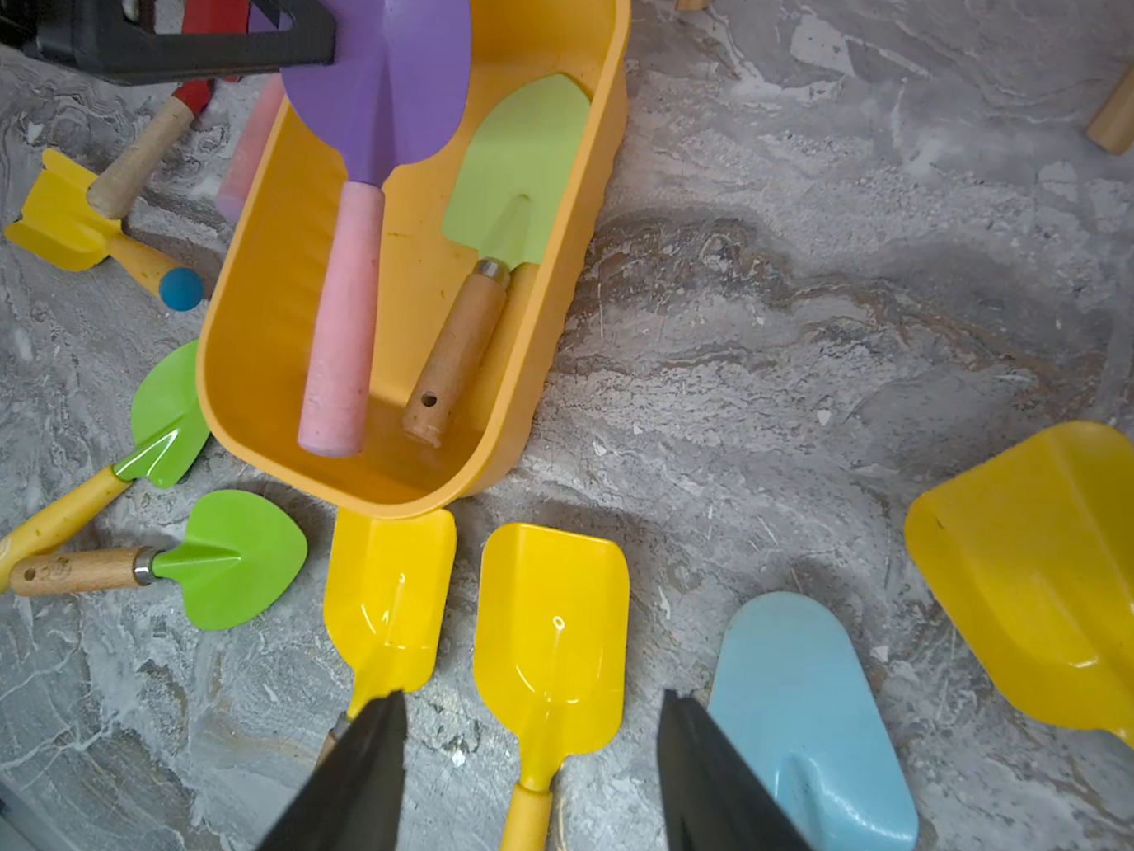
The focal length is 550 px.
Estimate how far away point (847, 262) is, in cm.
23.9
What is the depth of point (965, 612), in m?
0.19
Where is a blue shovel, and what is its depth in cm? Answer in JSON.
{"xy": [802, 721], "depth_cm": 20.8}
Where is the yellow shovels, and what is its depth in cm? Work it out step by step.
Pixel: (552, 633)
Endpoints: (496, 717), (621, 724)
Span in pixels = sqrt((621 - 496)^2 + (724 - 717)^2) = 125 px
Actual span: about 5.7 cm
Distance from the camera = focal length * actual span / span in pixels = 550 * 5.7 / 125 = 25.1 cm
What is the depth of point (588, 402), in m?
0.27
